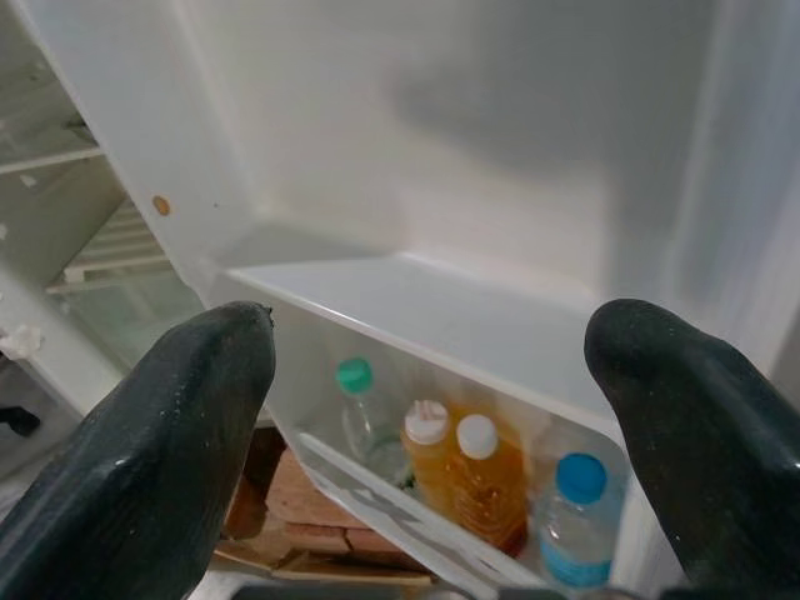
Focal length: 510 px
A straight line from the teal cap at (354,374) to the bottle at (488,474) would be 13.5 cm long.
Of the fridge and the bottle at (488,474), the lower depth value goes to the fridge.
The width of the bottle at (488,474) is 5.9 cm.
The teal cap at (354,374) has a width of 3.0 cm.
